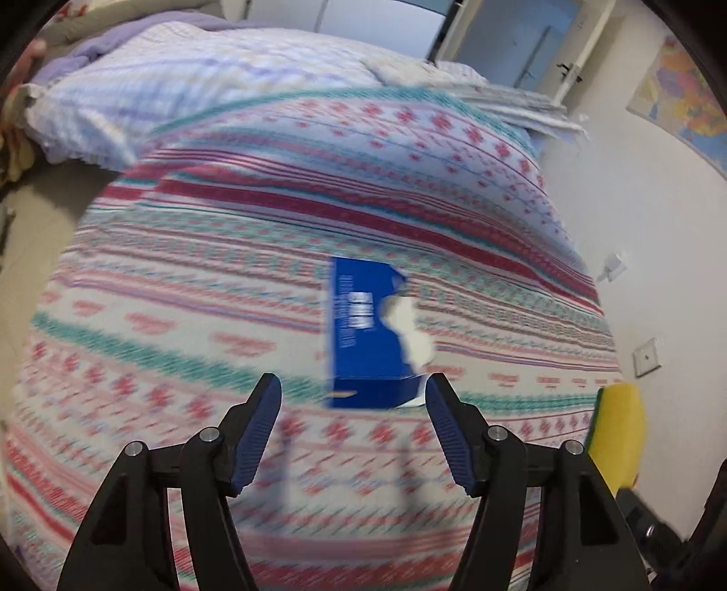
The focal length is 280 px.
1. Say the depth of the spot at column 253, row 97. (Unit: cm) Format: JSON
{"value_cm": 21.8}
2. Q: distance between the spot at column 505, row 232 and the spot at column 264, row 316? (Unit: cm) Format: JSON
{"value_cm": 23.0}
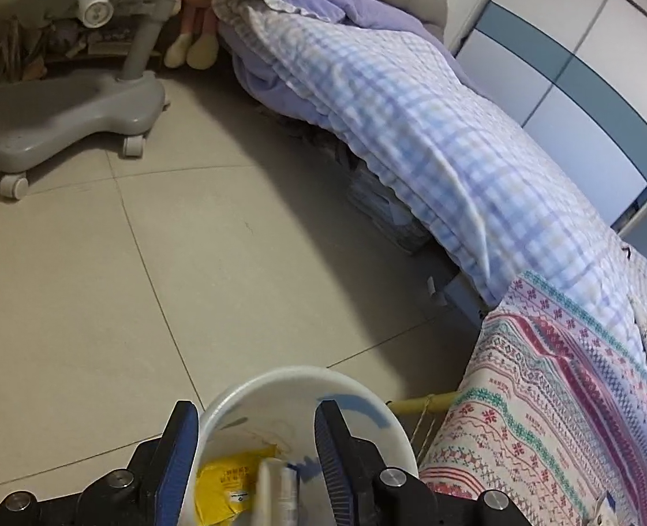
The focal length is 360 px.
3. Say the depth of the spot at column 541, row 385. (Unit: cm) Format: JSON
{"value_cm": 36.7}
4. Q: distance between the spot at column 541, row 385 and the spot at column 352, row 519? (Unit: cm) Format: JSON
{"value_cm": 41.5}
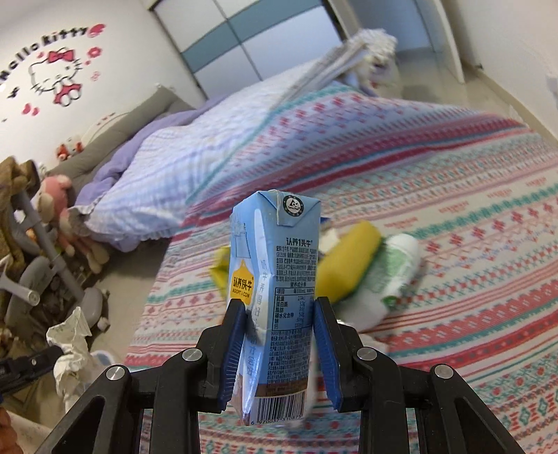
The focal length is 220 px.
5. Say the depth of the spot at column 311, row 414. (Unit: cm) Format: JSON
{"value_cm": 14.7}
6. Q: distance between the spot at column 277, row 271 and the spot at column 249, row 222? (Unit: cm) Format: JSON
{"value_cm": 2.9}
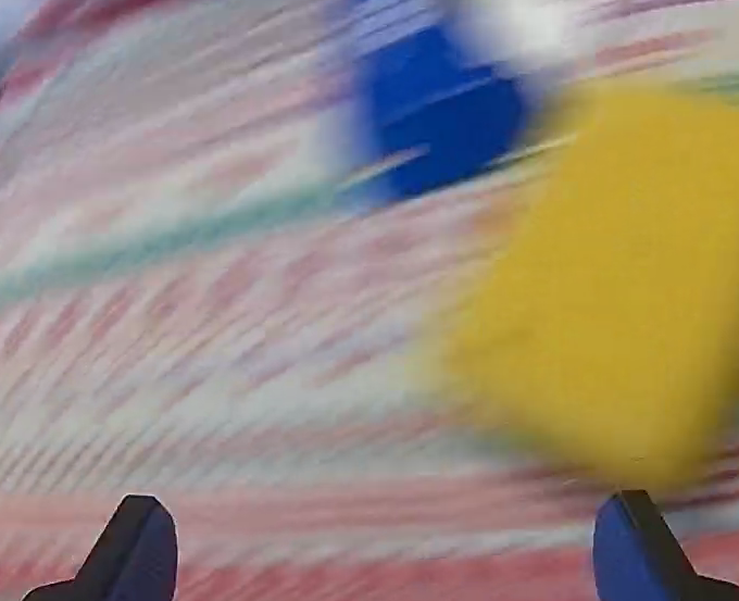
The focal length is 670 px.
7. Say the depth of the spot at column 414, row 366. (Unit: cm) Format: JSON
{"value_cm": 18.5}
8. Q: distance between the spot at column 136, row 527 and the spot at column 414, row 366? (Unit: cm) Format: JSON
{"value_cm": 10.0}
